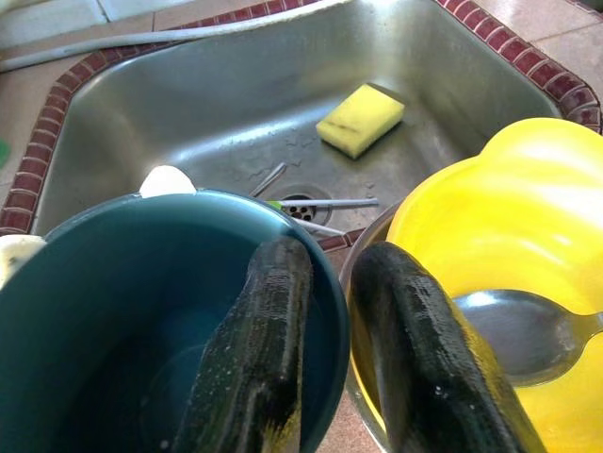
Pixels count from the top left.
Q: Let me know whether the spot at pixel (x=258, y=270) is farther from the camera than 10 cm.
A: No.
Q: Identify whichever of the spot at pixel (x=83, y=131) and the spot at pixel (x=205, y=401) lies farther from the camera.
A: spot at pixel (x=83, y=131)
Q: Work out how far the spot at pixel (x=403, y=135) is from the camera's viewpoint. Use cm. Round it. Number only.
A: 48
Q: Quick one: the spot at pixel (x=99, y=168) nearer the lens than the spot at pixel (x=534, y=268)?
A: No.
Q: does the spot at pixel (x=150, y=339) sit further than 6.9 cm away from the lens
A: Yes.
